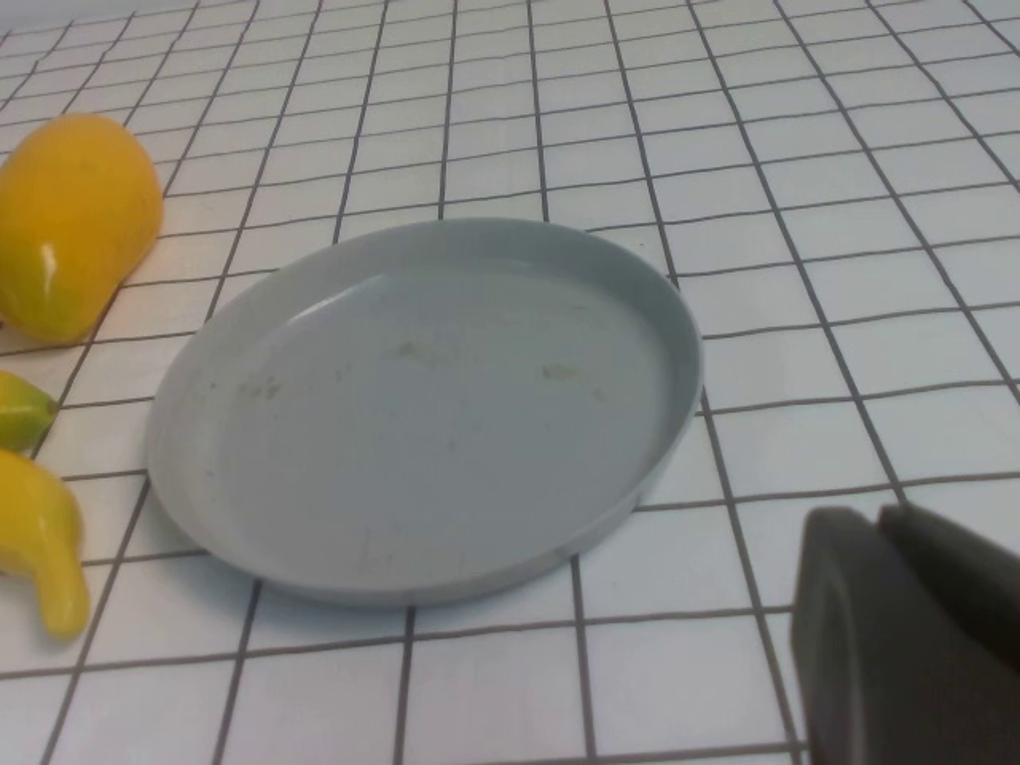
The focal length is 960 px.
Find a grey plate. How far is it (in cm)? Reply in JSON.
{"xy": [432, 407], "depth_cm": 36.4}
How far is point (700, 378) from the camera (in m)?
0.34
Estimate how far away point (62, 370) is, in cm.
42.2
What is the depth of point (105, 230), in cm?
44.4
